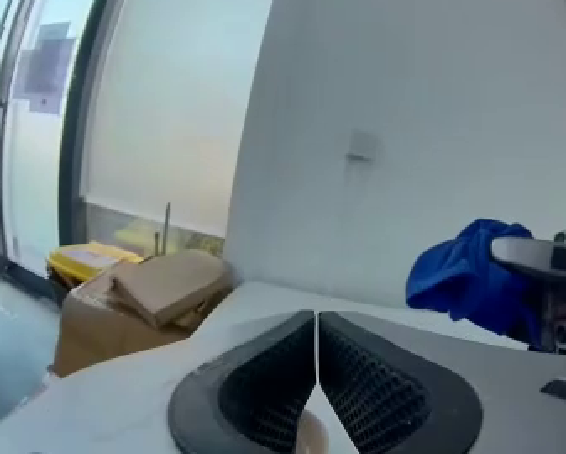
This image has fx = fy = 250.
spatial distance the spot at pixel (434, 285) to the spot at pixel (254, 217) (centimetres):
65.0
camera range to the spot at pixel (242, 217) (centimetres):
79.0
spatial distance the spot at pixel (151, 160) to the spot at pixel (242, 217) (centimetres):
65.5
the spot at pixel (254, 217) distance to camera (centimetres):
79.1
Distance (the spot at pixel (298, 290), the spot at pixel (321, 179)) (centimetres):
37.3
